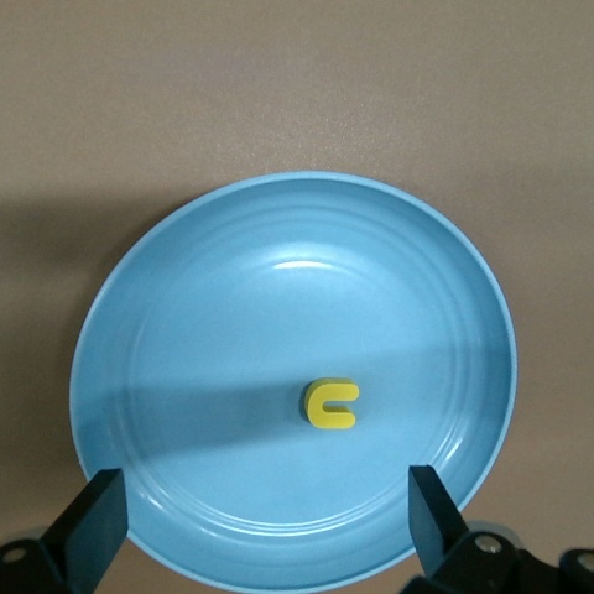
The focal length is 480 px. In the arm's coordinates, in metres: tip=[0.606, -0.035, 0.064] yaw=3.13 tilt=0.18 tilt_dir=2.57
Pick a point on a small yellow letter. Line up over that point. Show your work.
Small yellow letter: at (317, 406)
Going straight down, the gripper lands at: (254, 399)
Error right in the picture ≈ 0.029 m
Error up in the picture ≈ -0.004 m
Picture right, in the arm's axes = (cos(yaw), sin(yaw)) = (cos(3.13), sin(3.13)) = (-1.000, 0.012)
Picture up, in the arm's axes = (-sin(yaw), cos(yaw)) = (-0.012, -1.000)
Move = error right * picture right + error up * picture up = 0.029 * (-1.000, 0.012) + (-0.004) * (-0.012, -1.000) = (-0.029, 0.004) m
New position = tip + move = (0.606, -0.035) + (-0.029, 0.004) = (0.577, -0.031) m
Length of the move = sqrt((-0.029)^2 + 0.004^2) = 0.029 m
Lined up to begin with (within 0.02 m)? 0.029 >= 0.02, so no
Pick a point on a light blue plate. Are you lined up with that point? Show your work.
Light blue plate: at (186, 308)
Going straight down, the gripper lands at: (254, 399)
Error right in the picture ≈ -0.028 m
Error up in the picture ≈ 0.045 m
Picture right, in the arm's axes = (cos(yaw), sin(yaw)) = (cos(3.13), sin(3.13)) = (-1.000, 0.012)
Picture up, in the arm's axes = (-sin(yaw), cos(yaw)) = (-0.012, -1.000)
Move = error right * picture right + error up * picture up = -0.028 * (-1.000, 0.012) + 0.045 * (-0.012, -1.000) = (0.027, -0.045) m
New position = tip + move = (0.606, -0.035) + (0.027, -0.045) = (0.633, -0.080) m
Length of the move = sqrt(0.027^2 + (-0.045)^2) = 0.052 m
Lined up (within 0.02 m)? 0.052 >= 0.02, so no
